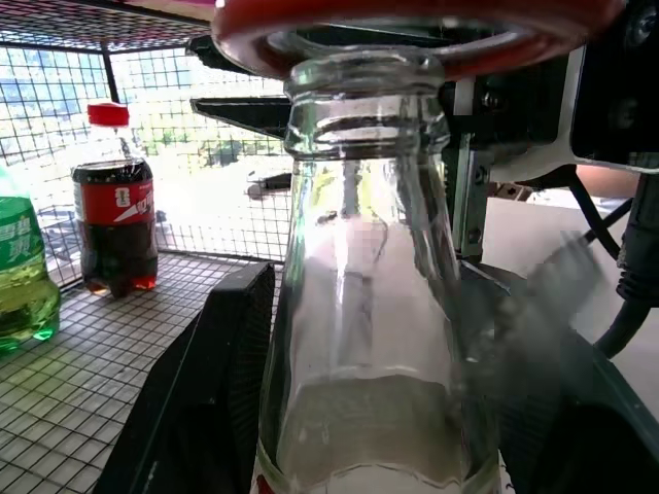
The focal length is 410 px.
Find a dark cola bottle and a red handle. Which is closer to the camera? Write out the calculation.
Dark cola bottle: pixel (115, 213), depth ≈ 32.8 cm
Red handle: pixel (548, 41), depth ≈ 5.7 cm
Comparison: 5.7 < 32.8
Answer: red handle
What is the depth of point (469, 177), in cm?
11.7
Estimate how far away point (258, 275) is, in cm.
8.3
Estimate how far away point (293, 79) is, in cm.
6.9
